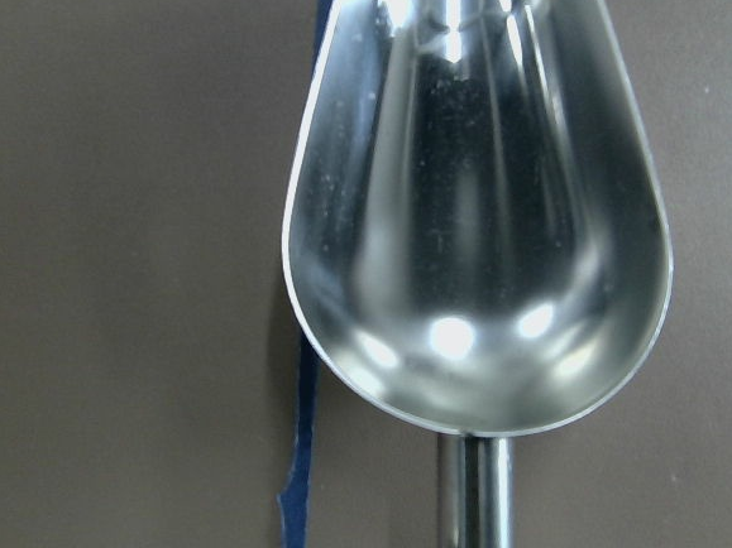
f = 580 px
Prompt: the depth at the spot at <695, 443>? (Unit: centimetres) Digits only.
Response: 19.1

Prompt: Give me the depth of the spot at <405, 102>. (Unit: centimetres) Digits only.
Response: 18.2

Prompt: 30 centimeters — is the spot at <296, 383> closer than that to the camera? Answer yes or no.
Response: Yes.

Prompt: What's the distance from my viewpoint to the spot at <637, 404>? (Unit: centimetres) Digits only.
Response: 19.1

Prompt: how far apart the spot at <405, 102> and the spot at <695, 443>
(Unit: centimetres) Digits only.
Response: 14.6

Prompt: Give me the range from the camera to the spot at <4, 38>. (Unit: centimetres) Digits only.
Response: 18.7

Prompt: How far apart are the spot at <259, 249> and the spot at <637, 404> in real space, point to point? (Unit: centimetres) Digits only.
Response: 13.3

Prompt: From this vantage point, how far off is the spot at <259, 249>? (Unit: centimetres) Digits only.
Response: 18.8

